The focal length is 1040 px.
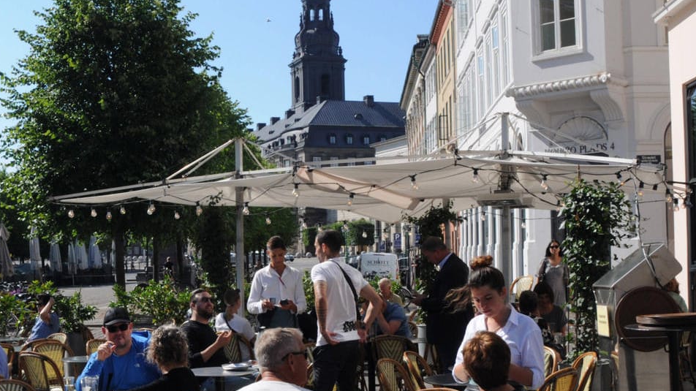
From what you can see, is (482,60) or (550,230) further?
(482,60)

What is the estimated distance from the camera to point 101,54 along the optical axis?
20857 millimetres

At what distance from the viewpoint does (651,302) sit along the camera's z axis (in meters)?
8.24

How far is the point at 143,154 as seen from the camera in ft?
68.3

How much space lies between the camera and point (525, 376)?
21.0 ft

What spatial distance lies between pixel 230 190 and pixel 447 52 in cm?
4068

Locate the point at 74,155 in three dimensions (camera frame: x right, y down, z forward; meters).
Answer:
(-5.55, -0.82, 20.70)

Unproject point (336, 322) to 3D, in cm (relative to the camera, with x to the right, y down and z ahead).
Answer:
(-10, 103, 847)

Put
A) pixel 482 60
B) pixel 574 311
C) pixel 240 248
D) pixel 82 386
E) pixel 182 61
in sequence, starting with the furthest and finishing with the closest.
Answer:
pixel 482 60, pixel 182 61, pixel 240 248, pixel 574 311, pixel 82 386

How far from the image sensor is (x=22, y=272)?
193 ft

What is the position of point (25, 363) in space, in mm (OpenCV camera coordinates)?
(-2878, 1505, 9040)

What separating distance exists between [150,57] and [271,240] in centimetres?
1193

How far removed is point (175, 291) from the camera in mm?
17660

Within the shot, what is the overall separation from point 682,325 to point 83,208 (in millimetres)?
16090

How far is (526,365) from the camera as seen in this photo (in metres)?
6.52

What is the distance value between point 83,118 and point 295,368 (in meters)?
16.6

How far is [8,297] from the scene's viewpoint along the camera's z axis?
49.9 feet

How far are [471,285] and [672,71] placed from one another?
10234 mm

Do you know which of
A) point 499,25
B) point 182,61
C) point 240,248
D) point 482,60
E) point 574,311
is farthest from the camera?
point 482,60

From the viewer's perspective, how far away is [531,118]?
24094 millimetres

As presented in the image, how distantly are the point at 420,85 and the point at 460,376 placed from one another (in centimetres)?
6969

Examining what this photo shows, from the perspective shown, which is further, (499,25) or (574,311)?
(499,25)

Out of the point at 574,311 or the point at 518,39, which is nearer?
the point at 574,311
